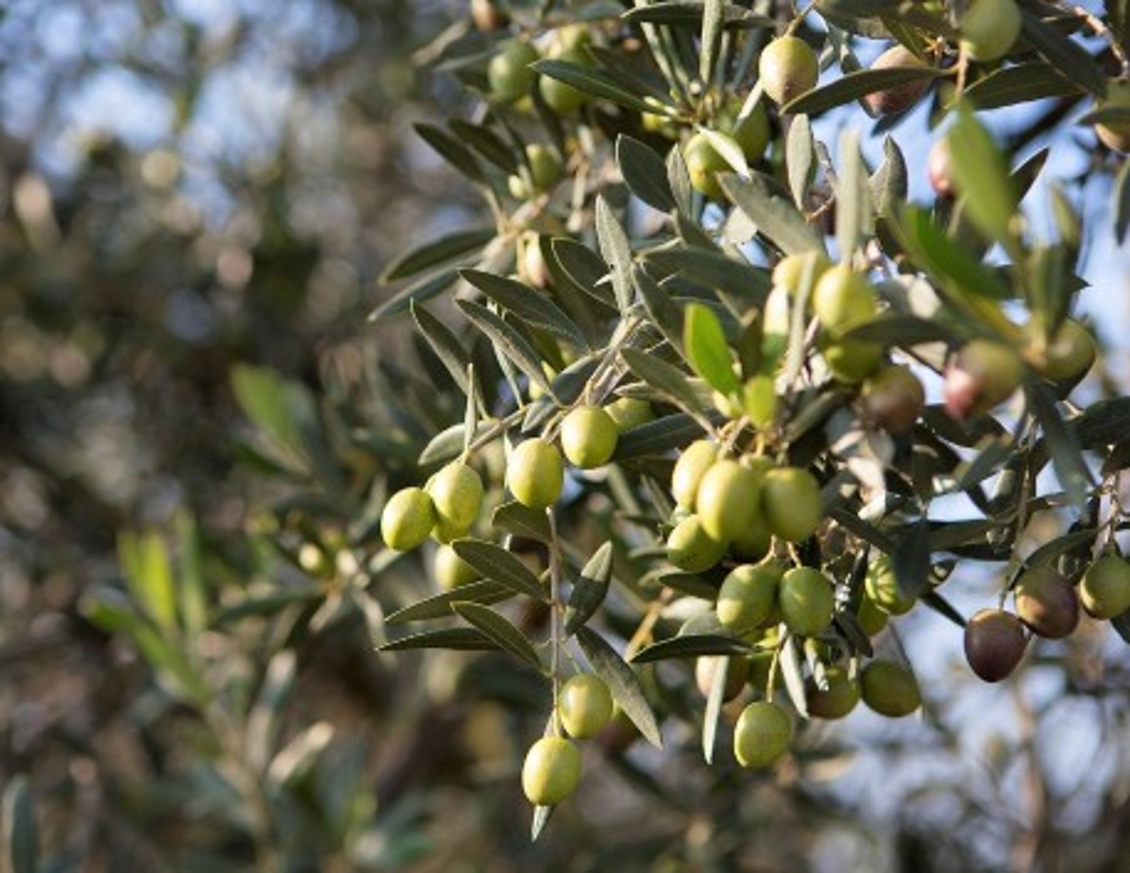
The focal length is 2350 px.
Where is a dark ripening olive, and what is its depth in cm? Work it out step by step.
Pixel: (980, 377)
Edges: (945, 409), (1015, 349)
Size in pixels = sqrt((1015 - 945)**2 + (409 - 349)**2) = 92 px
True size ~ 2.2 cm
Depth = focal length * true size / size in pixels = 2350 * 2.2 / 92 = 56.2 cm
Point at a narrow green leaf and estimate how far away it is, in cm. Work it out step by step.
Pixel: (859, 87)
Edges: (782, 107), (948, 72)
Size in pixels = sqrt((948 - 782)**2 + (107 - 72)**2) = 170 px
True size ~ 4.9 cm
Depth = focal length * true size / size in pixels = 2350 * 4.9 / 170 = 67.7 cm
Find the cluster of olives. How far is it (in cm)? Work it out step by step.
Pixel: (560, 750)
Edges: (535, 804), (597, 676)
Size in pixels = sqrt((597 - 535)**2 + (804 - 676)**2) = 142 px
True size ~ 4.0 cm
Depth = focal length * true size / size in pixels = 2350 * 4.0 / 142 = 66.2 cm
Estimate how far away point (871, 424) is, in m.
0.594
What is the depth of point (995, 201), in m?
0.533
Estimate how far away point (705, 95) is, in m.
0.740
